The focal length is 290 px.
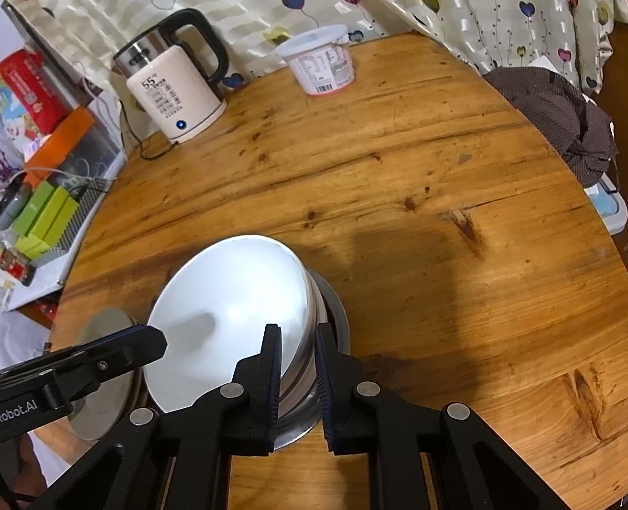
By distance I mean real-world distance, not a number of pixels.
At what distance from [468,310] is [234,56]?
24.77 inches

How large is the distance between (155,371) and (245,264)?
8.6cm

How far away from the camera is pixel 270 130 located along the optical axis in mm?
393

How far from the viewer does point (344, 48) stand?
1.137 ft

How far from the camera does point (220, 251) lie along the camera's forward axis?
17.5cm

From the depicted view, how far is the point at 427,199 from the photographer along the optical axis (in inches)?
9.16

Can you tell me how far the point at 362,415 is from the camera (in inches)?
2.86

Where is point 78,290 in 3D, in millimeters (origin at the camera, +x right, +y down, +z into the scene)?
(-401, 62, 382)

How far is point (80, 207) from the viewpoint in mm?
541

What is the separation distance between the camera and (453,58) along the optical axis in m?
0.356

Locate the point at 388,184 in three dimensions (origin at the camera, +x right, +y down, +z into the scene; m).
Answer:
(0.068, -0.064, 0.257)

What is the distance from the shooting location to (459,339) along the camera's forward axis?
165 millimetres

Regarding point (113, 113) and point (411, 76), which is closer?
point (411, 76)

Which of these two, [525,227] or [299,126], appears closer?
[525,227]

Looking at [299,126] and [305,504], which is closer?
[305,504]

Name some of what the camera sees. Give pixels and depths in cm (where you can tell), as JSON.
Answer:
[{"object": "dark cloth", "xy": [565, 123]}, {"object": "bowls", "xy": [238, 310], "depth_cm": 17.7}, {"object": "steel bowl", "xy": [334, 313]}]

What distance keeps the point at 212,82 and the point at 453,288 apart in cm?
54.5

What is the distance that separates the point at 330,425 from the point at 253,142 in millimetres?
392
